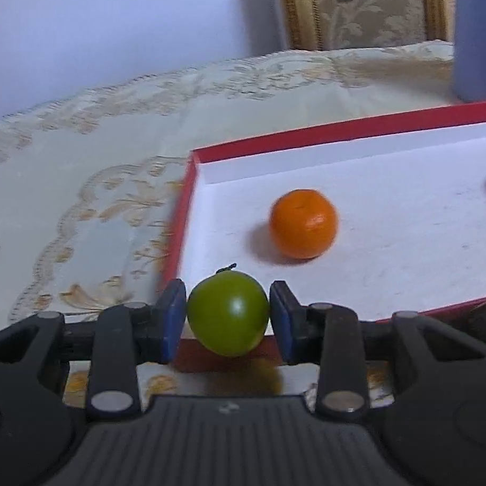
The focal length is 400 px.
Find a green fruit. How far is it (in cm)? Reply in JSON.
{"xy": [228, 313], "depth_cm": 13.0}
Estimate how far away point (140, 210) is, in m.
0.330
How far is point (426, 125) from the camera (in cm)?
30.5
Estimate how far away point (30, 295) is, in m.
0.267
